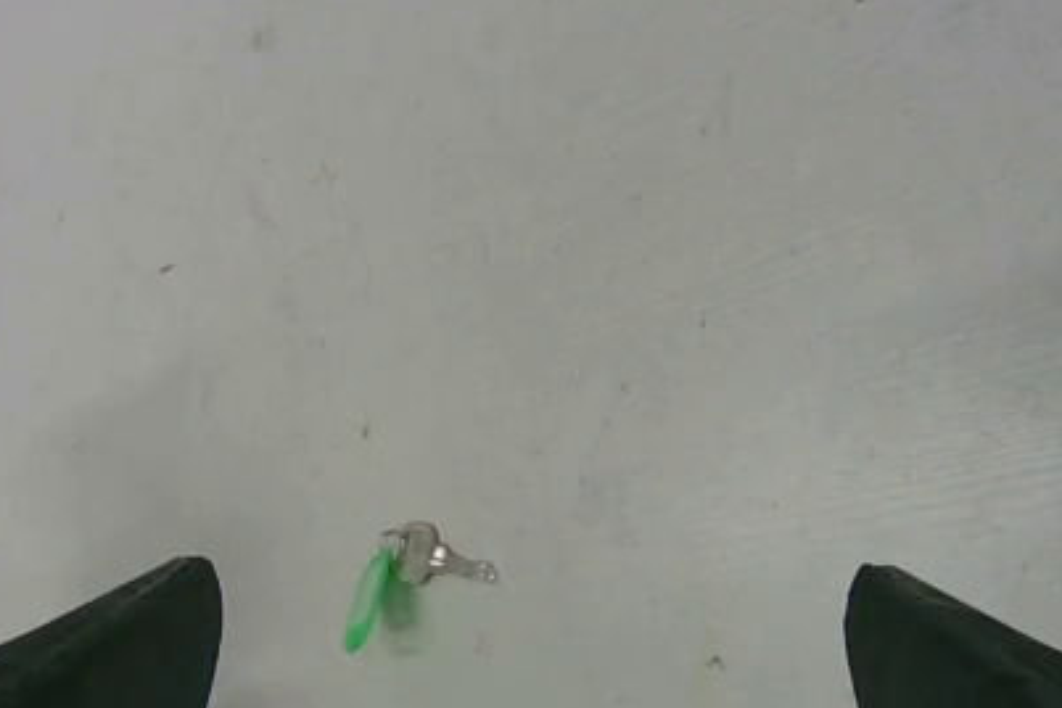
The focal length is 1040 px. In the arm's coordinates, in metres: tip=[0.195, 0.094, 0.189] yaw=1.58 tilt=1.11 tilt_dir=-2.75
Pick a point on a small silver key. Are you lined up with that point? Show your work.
Small silver key: pixel (426, 553)
Going straight down, the gripper lands at: (938, 579)
Offset right in the image ≈ -0.202 m
Offset up in the image ≈ 0.009 m
Image right, in the arm's axes = (cos(yaw), sin(yaw)) = (cos(1.58), sin(1.58)) = (-0.009, 1.000)
Image up, in the arm's axes = (-sin(yaw), cos(yaw)) = (-1.000, -0.009)
Move = offset right × image right + offset up × image up = -0.202 × (-0.009, 1.000) + 0.009 × (-1.000, -0.009) = (-0.007, -0.202) m
Target = tip + move = (0.195, 0.094) + (-0.007, -0.202) = (0.188, -0.108) m
Length of the move = √((-0.007)² + (-0.202)²) = 0.202 m
Lined up (within 0.02 m)? 0.202 ≥ 0.02, so no
